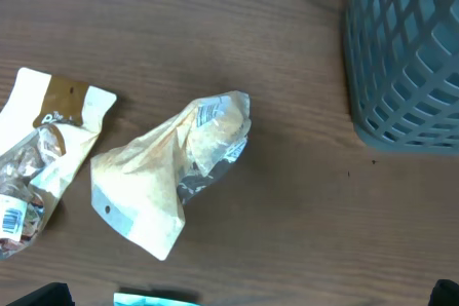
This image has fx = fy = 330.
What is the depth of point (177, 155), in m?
0.343
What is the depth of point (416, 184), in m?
0.405
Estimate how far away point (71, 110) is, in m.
0.373
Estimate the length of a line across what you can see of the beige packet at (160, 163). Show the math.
Real size ≈ 17.0 cm
Edge pixels: (114, 228), (208, 97)
Size in pixels = sqrt((208 - 114)^2 + (228 - 97)^2) = 161 px
